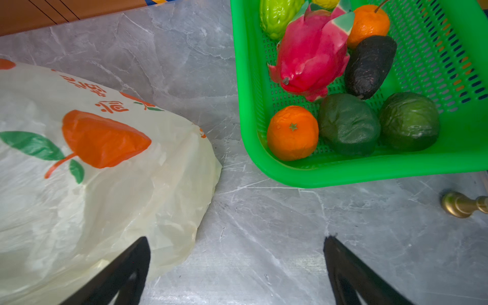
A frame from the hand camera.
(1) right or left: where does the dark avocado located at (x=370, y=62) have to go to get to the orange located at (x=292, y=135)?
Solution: left
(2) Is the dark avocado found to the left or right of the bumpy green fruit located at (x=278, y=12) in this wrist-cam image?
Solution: right
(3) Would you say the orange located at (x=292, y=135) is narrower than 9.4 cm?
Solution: yep
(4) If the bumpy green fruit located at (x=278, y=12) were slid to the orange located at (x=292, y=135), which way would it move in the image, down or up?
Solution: down
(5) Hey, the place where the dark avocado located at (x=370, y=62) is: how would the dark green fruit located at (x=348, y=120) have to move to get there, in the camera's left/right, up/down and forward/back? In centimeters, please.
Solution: 4.7 cm right, 7.6 cm up, 2.6 cm forward
